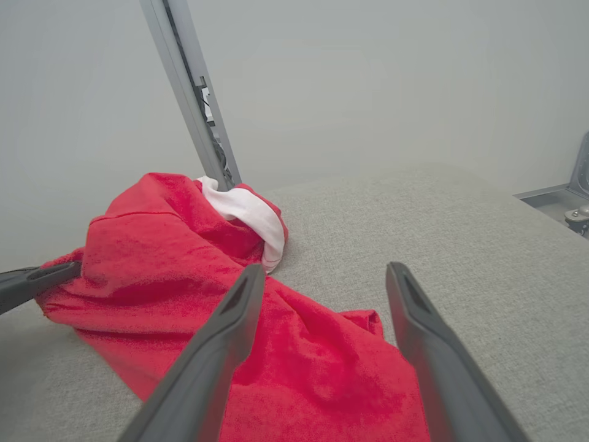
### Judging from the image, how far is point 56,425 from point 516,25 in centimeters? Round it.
96

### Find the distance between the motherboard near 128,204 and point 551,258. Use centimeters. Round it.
Not found.

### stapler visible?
No.

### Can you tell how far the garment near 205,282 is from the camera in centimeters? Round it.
20

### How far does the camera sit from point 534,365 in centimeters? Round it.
15

